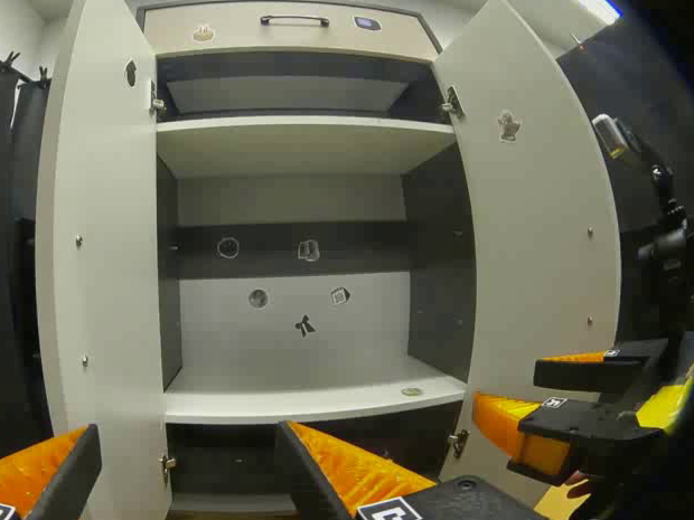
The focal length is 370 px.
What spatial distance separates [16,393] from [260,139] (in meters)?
0.885

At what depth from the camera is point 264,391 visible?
1.601 feet

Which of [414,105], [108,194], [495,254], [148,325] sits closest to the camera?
[108,194]

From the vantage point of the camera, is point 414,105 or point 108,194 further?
point 414,105

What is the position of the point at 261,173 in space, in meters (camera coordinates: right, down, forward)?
(-0.159, -0.193, 0.670)

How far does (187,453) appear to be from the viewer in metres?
0.540

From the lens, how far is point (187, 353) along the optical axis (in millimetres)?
607

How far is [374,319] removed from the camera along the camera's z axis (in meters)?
0.741

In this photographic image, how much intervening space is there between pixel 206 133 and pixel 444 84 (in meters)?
0.404

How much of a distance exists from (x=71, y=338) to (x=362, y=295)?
0.611 m

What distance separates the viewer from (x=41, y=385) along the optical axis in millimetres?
637

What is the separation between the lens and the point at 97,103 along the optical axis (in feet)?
0.646

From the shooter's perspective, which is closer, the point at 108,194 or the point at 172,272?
the point at 108,194

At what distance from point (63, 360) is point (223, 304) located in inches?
19.91

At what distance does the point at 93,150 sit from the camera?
0.194 meters

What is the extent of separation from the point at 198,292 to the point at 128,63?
0.481 meters

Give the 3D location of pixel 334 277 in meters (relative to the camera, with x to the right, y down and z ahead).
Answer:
(-0.025, 0.040, 0.718)

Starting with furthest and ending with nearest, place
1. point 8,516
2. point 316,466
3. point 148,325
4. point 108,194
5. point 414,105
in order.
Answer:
point 414,105 > point 148,325 > point 108,194 > point 316,466 > point 8,516

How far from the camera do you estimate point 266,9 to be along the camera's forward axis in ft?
1.472

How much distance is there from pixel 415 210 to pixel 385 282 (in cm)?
17.7

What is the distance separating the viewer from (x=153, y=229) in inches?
14.52

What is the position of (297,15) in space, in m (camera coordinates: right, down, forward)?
(-0.027, -0.451, 0.459)

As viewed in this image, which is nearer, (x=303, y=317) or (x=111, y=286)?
(x=111, y=286)
